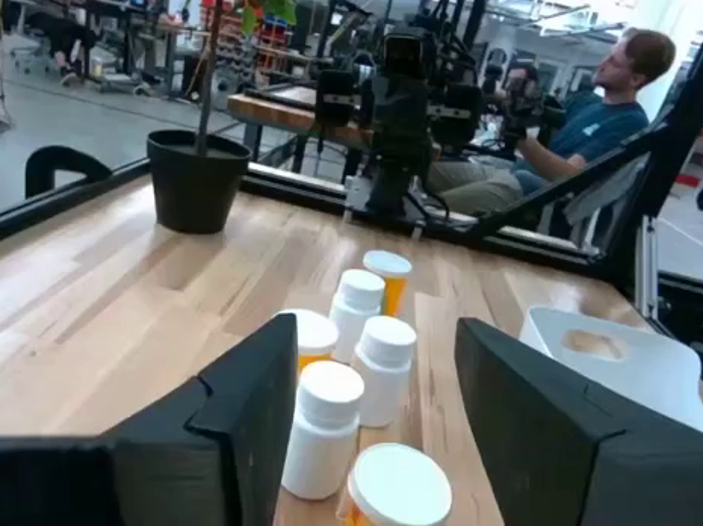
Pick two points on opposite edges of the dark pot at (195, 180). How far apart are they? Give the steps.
Physical size ~ 9.6 cm
Edges: (151, 174), (235, 192)
Size in pixels = sqrt((235 - 151)**2 + (192 - 174)**2) = 86 px
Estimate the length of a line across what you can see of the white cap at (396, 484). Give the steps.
Physical size ~ 4.6 cm
Edges: (348, 484), (449, 484)
Size in pixels = 449 - 348 = 101 px
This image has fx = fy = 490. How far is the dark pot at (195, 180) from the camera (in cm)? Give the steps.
Distance = focal length * physical size / size in pixels = 490 * 9.6 / 86 = 54.7 cm
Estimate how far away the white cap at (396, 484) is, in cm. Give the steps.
Distance = focal length * physical size / size in pixels = 490 * 4.6 / 101 = 22.3 cm
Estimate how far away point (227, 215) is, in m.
0.61
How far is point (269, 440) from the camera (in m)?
0.08
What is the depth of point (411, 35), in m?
0.55
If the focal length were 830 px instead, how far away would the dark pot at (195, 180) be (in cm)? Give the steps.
Distance = focal length * physical size / size in pixels = 830 * 9.6 / 86 = 92.7 cm
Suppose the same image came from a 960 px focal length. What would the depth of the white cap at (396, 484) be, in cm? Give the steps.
Distance = focal length * physical size / size in pixels = 960 * 4.6 / 101 = 43.7 cm
